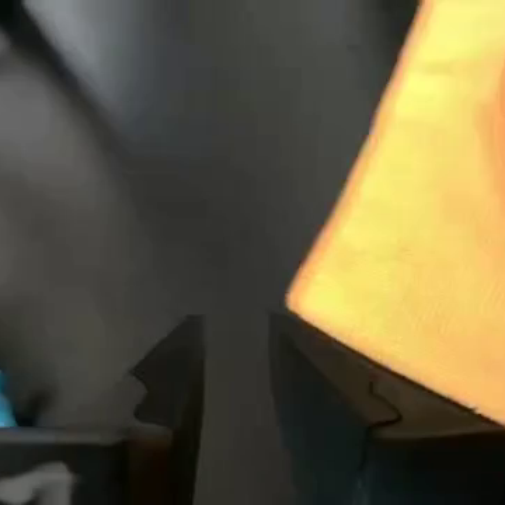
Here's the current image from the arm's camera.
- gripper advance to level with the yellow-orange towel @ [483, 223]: 2.3 in
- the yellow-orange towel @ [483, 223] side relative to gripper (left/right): right
